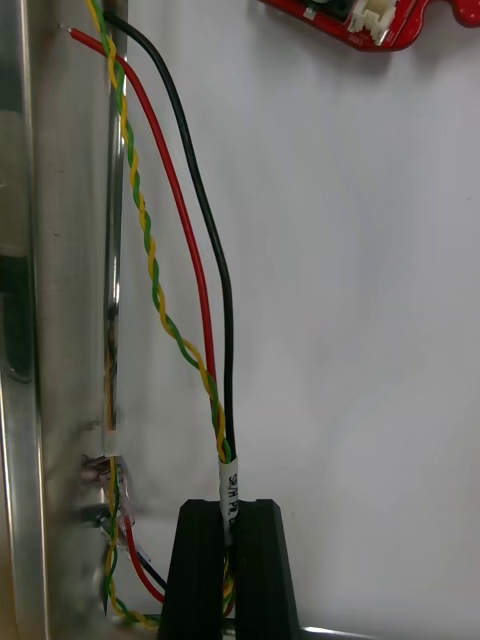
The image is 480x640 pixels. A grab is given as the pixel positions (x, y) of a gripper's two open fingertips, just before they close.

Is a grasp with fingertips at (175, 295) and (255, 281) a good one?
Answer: Yes

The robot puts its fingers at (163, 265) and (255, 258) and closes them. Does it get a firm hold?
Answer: Yes

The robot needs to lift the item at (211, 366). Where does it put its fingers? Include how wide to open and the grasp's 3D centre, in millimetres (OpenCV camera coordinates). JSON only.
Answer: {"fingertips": [[149, 261], [268, 248]], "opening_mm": 35, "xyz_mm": [-7, -19, 113]}

